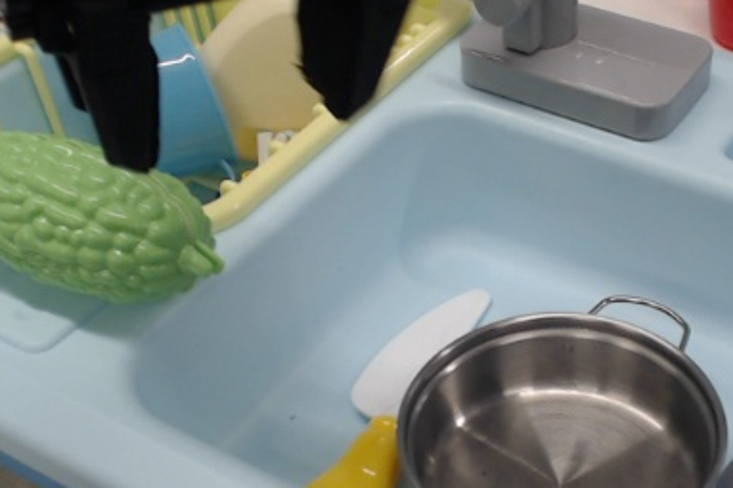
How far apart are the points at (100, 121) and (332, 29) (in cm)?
6.3
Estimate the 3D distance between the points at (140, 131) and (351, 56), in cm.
5.4
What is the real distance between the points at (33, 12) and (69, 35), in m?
0.008
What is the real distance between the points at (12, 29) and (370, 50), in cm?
8.1
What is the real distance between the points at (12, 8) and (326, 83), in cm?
8.6
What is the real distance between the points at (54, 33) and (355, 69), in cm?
7.1
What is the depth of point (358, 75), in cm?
28.4
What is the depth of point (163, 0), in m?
0.246
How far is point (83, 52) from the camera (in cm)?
23.3
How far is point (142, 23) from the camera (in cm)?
23.5
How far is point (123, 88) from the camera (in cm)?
24.5
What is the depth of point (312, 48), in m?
0.298
